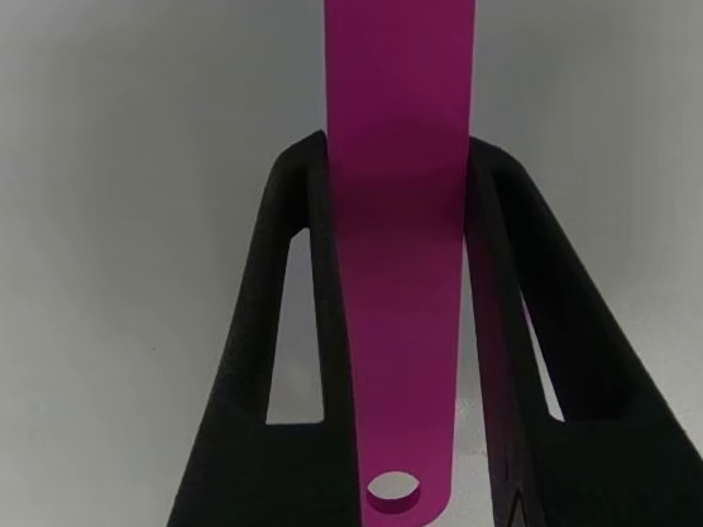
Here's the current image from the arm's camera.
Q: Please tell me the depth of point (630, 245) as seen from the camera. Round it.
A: 6 in
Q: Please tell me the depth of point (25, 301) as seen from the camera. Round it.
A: 6 in
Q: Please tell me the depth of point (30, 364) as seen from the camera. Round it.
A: 6 in
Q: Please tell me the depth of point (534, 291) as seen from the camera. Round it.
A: 4 in
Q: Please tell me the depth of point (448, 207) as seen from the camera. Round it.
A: 5 in
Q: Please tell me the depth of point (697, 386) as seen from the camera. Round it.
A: 6 in
